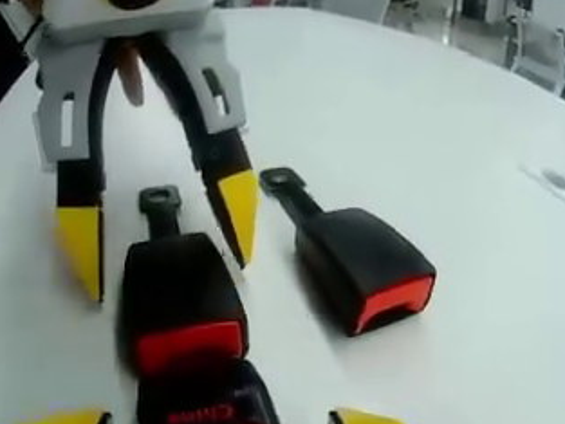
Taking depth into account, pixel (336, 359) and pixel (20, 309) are 18.2 cm apart.
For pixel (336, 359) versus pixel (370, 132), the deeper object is pixel (370, 132).
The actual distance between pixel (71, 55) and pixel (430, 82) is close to 62.7 cm.
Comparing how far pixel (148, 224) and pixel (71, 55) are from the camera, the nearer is pixel (71, 55).
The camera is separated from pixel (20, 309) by 18.0 cm.
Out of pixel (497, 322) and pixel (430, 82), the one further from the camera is pixel (430, 82).
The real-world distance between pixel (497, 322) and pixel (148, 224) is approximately 23.7 cm.
